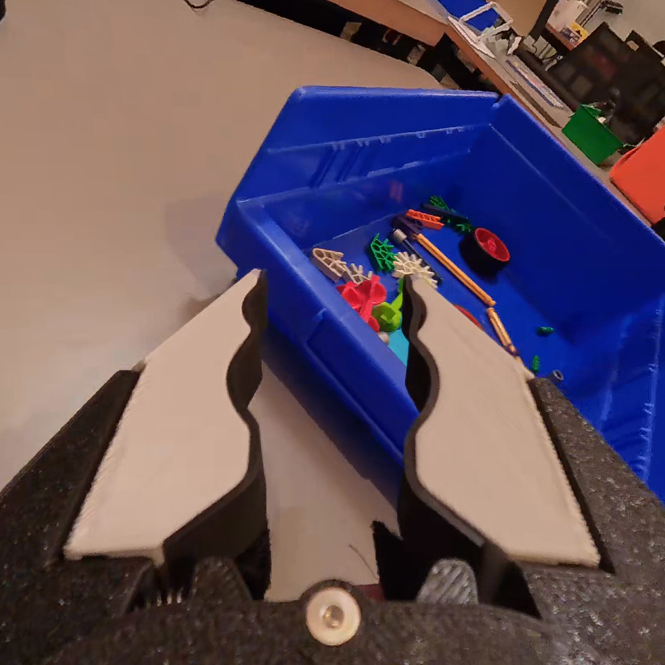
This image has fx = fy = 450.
- pixel x=286, y=588 depth estimate: 16.9 cm
- distance between pixel x=361, y=374 and pixel x=288, y=463: 5.1 cm
- camera range to pixel x=288, y=463: 19.8 cm
- farther of pixel x=580, y=564 and pixel x=647, y=423: Pixel x=647, y=423
- pixel x=187, y=577 depth: 6.7 cm
- camera-to-pixel x=288, y=46 distance: 46.6 cm
- pixel x=361, y=374 camera range: 19.1 cm
